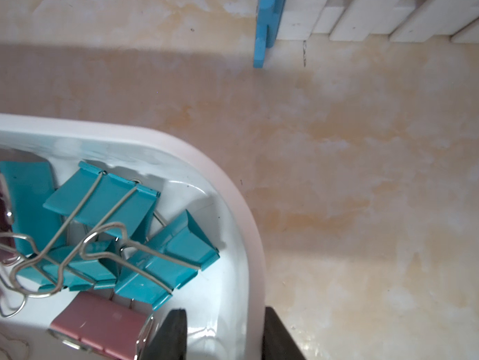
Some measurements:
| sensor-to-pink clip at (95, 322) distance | 13.9 centimetres. |
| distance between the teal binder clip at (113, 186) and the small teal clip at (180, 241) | 4.9 centimetres. |
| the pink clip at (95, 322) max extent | 4.7 centimetres. |
